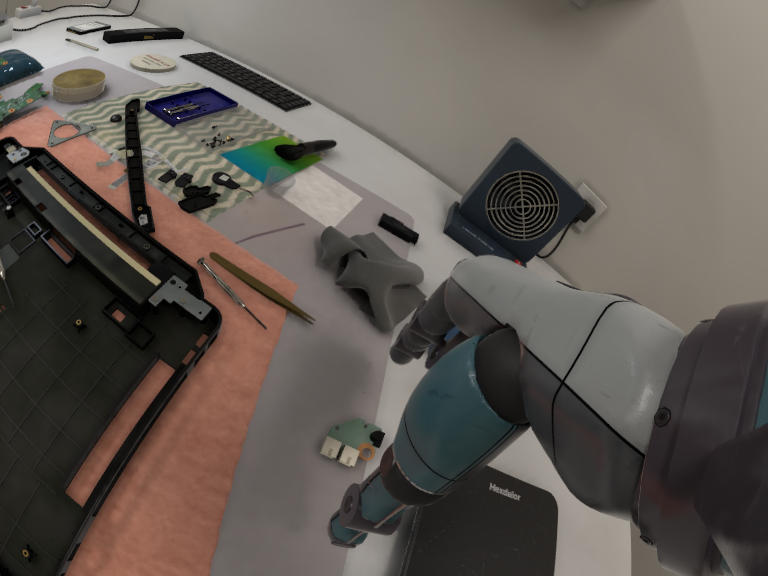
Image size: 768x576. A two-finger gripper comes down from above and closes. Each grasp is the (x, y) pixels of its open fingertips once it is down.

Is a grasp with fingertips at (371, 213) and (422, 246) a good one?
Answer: Yes

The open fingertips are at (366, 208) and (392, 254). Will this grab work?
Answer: No

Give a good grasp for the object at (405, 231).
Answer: [[382, 210], [410, 255]]

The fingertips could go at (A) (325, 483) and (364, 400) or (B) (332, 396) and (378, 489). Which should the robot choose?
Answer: A

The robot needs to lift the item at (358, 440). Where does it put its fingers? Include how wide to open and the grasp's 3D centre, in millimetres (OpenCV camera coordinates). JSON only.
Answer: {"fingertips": [[337, 490], [365, 399]], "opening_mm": 81, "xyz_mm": [-24, 115, 236]}

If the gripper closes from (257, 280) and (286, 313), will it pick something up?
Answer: No

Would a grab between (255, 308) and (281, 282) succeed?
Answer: Yes

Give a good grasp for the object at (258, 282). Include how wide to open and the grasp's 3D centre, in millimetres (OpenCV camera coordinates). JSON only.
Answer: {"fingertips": [[261, 307], [281, 285]], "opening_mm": 33, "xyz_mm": [-96, 7, 282]}

